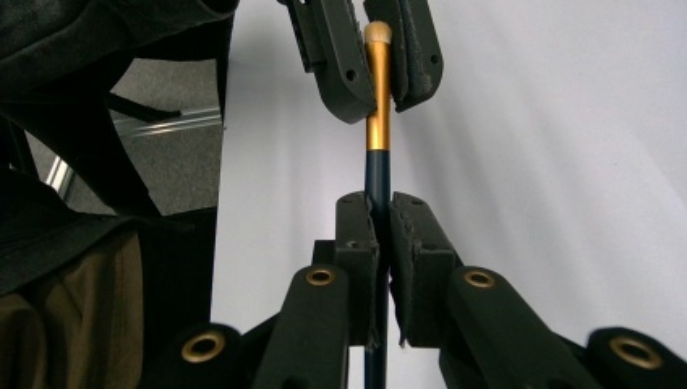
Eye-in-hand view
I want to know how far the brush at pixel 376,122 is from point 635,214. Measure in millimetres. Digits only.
198
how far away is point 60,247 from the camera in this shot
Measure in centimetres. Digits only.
31.5
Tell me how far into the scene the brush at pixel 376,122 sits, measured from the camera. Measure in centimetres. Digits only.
9.6
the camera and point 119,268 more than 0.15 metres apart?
Yes.
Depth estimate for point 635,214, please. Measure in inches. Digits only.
8.0
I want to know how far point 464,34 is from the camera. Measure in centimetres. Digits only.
30.6
